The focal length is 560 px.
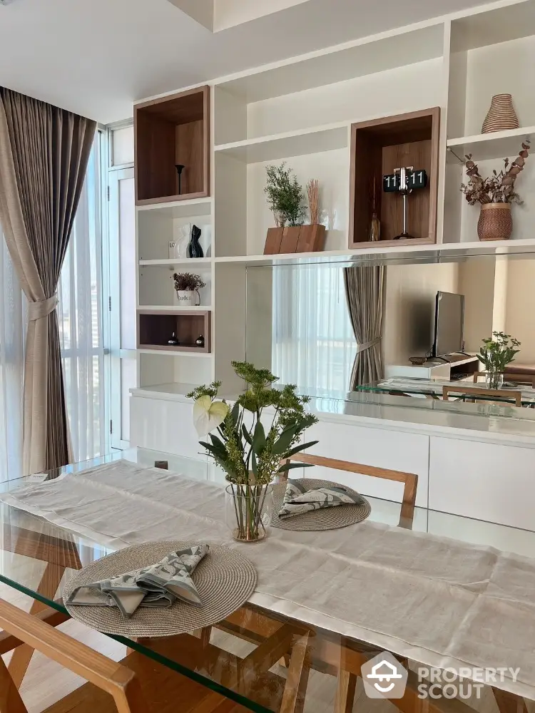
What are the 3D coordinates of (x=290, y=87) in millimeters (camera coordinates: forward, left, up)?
(3049, -126, 1465)

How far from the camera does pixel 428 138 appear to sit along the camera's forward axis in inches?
107

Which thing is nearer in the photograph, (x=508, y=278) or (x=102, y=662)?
(x=102, y=662)

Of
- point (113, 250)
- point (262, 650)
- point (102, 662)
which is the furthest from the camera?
point (113, 250)

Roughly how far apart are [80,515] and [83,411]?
2.42 metres

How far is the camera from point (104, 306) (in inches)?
160

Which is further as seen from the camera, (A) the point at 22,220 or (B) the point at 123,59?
(A) the point at 22,220

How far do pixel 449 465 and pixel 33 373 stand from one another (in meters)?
2.46

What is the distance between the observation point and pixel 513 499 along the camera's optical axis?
2.23 m

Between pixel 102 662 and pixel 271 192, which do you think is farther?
pixel 271 192

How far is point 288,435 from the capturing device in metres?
1.36

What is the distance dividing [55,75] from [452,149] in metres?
2.11

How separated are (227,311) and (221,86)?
123cm

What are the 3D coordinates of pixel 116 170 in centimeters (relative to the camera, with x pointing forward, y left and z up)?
(392, 105, 130)

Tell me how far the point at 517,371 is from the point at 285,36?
1.86 metres

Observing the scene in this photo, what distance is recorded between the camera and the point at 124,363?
13.4 feet

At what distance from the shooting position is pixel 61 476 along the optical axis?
1.94 metres

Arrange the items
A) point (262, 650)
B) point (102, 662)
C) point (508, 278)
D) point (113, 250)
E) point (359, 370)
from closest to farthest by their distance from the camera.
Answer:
1. point (102, 662)
2. point (262, 650)
3. point (508, 278)
4. point (359, 370)
5. point (113, 250)

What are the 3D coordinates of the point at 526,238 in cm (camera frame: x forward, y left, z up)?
(247, -114, 52)

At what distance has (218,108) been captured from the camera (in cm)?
310

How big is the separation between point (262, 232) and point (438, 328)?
1188mm

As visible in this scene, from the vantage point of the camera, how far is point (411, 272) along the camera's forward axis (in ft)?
9.29

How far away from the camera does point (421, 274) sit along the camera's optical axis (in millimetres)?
2799
